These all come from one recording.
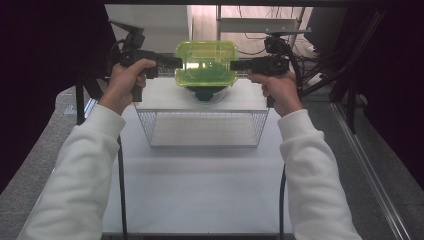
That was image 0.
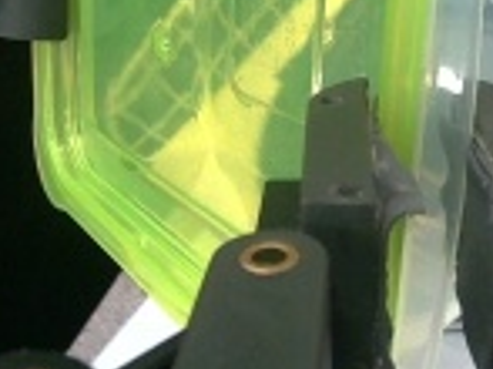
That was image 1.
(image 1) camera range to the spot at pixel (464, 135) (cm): 9
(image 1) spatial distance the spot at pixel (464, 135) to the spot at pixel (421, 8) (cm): 2
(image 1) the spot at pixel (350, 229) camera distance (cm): 7
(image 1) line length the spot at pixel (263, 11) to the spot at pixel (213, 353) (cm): 12
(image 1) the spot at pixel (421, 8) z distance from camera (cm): 8
